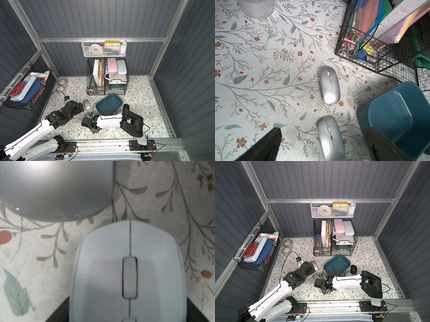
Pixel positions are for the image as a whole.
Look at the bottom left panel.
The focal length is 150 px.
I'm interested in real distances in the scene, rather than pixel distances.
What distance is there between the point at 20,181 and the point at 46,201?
0.038 ft

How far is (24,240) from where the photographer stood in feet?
0.302

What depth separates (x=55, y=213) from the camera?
0.241ft

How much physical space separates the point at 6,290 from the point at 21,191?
0.197 feet

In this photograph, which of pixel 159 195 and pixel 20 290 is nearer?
pixel 159 195

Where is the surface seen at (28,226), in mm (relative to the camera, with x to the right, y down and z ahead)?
(-41, -9, 89)

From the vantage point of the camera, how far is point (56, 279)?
0.099m

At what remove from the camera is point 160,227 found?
8.6cm

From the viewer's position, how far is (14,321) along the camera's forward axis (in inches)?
4.27

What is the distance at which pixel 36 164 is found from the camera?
0.063 metres

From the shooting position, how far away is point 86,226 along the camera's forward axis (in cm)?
8.8

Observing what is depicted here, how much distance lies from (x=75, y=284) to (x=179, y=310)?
4.9 centimetres

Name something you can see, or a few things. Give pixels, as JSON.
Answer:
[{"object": "white mouse", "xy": [128, 272]}]

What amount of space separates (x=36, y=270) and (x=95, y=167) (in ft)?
0.214

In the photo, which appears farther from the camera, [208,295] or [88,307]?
[208,295]

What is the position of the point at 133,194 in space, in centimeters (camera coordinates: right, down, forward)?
(1.5, -2.4, 8.1)

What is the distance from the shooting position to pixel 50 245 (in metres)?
0.092

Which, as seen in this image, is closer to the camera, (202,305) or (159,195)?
(159,195)
